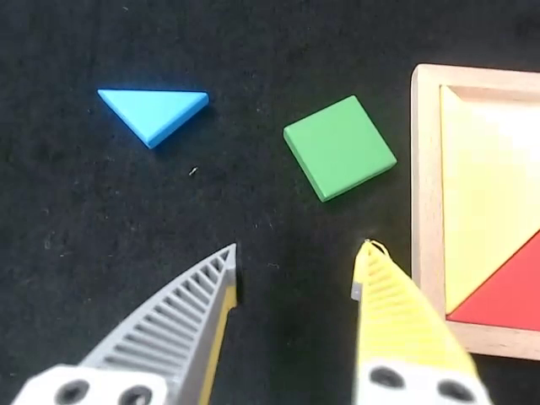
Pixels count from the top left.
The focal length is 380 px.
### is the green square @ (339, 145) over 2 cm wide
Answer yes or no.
yes

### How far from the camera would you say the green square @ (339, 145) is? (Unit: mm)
159 mm

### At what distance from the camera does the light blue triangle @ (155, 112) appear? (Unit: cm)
16.4 cm

